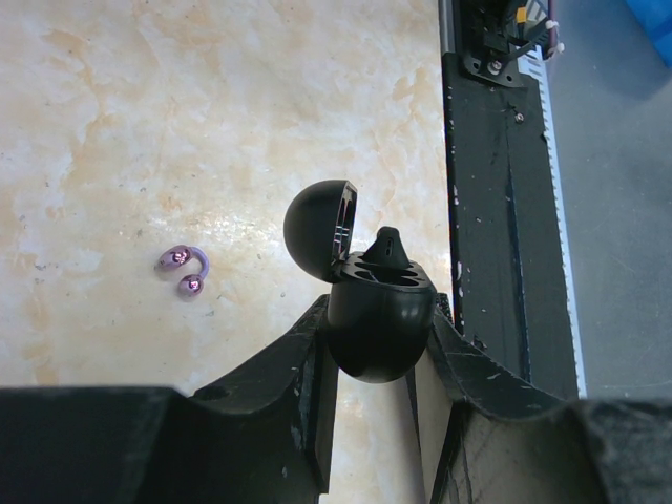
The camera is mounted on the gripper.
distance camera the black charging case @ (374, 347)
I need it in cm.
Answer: Around 10cm.
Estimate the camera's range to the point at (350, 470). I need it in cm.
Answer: I'd say 28cm.
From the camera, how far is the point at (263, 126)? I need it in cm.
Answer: I'd say 32cm.
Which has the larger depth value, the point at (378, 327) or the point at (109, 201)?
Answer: The point at (109, 201) is farther.
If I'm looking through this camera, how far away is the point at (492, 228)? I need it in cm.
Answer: Depth: 38cm.
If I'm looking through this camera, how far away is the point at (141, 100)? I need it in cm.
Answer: Somewhere near 29cm.
